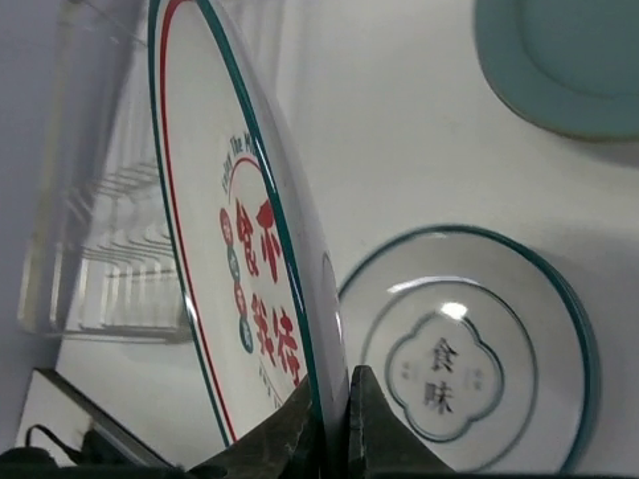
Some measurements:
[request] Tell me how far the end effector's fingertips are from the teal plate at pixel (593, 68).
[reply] Approximately 272 mm.
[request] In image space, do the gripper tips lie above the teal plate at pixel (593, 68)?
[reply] No.
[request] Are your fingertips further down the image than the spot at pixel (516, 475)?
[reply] No.
